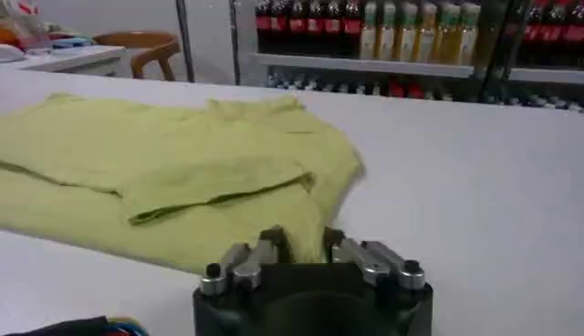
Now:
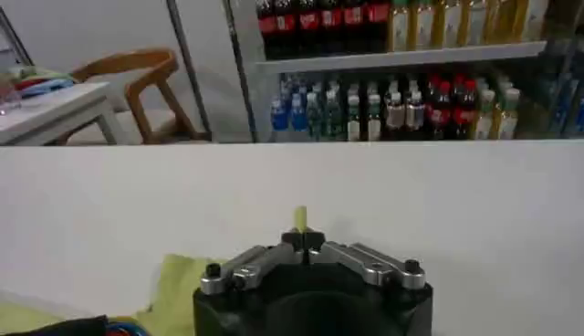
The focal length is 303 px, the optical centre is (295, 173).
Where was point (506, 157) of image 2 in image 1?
[394, 104]
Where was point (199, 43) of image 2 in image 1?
[200, 34]
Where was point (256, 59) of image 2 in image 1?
[250, 51]
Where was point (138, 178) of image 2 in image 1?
[162, 94]
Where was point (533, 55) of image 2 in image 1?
[465, 77]
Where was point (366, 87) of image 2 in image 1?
[338, 87]
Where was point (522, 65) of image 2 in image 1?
[460, 85]
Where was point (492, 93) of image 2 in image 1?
hidden
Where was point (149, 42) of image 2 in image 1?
[153, 26]
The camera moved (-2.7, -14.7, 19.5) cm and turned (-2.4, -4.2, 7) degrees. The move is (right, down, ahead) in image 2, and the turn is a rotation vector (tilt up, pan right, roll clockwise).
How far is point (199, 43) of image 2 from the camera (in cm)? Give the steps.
Match in image 1: (200, 34)
Lens distortion: small
Without the rotation = (200, 34) rotated by (2.4, 4.2, -7) degrees = (205, 33)
Disparity in y = 33 - 43 = -10 px
Pixels from centre = 33 - 173 = -140 px
Depth = (focal length × move down - pixels from centre × move ahead) / disparity = (303 × (-14.7) - (-140) × 19.5) / (-10) = (-4454.1 - (-2730)) / (-10) = -1724.1 / (-10) = 172.4 cm
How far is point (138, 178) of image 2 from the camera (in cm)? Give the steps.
Match in image 1: (162, 94)
Lens distortion: small
Without the rotation = (162, 94) rotated by (2.4, 4.2, -7) degrees = (177, 98)
Disparity in y = 98 - 178 = -80 px
Pixels from centre = 98 - 173 = -75 px
Depth = (focal length × move down - pixels from centre × move ahead) / disparity = (303 × (-14.7) - (-75) × 19.5) / (-80) = (-4454.1 - (-1462.5)) / (-80) = -2991.6 / (-80) = 37.4 cm
